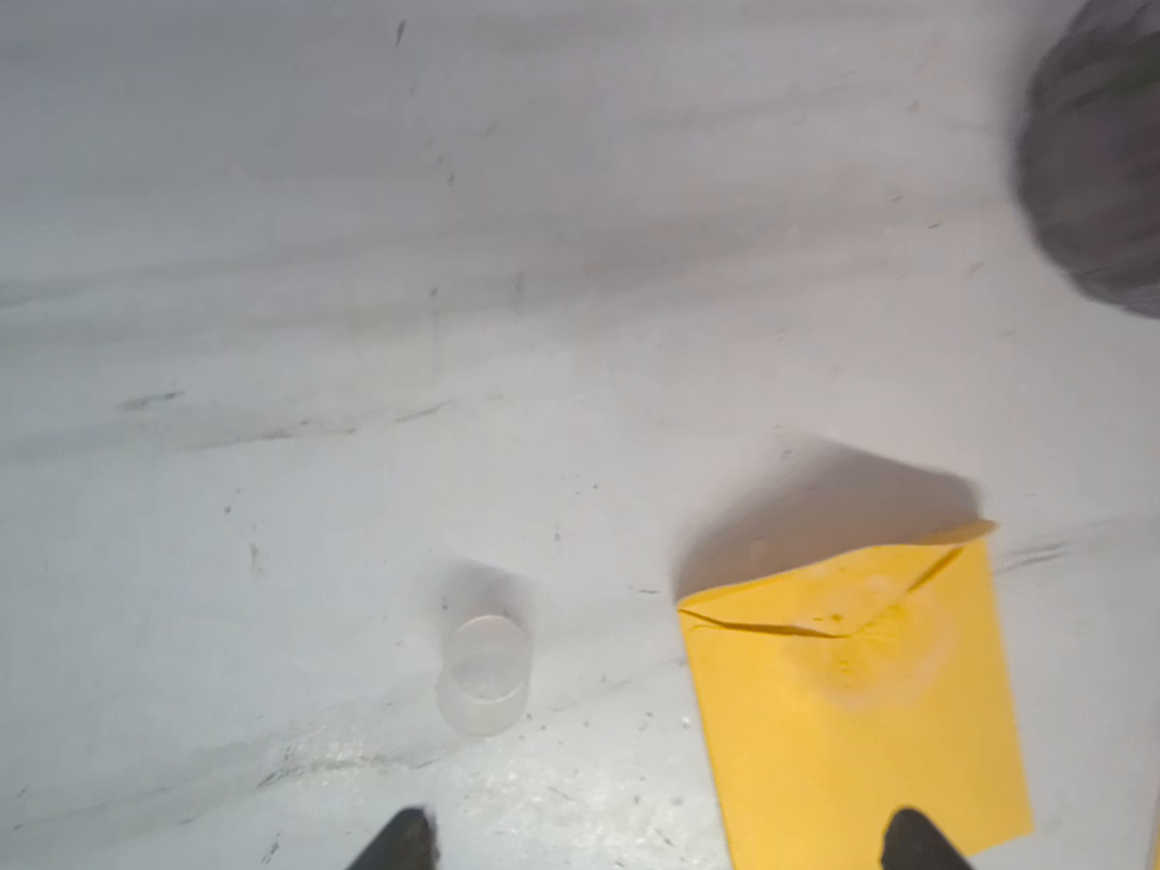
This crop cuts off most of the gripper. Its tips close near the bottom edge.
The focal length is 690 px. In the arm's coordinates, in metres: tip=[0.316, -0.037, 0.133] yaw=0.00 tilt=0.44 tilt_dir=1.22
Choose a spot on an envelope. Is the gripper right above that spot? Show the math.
Envelope: at (844, 656)
Where the gripper would land: (604, 604)
Offset right in the image ≈ 0.080 m
Offset up in the image ≈ -0.020 m
Image right, in the arm's axes = (cos(yaw), sin(yaw)) = (cos(0.00), sin(0.00)) = (1.000, 0.000)
Image up, in the arm's axes = (-sin(yaw), cos(yaw)) = (0.000, 1.000)
Move = offset right × image right + offset up × image up = 0.080 × (1.000, 0.000) + (-0.020) × (0.000, 1.000) = (0.080, -0.020) m
Target = tip + move = (0.316, -0.037) + (0.080, -0.020) = (0.396, -0.057) m
Length of the move = √(0.080² + (-0.020)²) = 0.082 m
Lined up (within 0.02 m)? 0.082 ≥ 0.02, so no
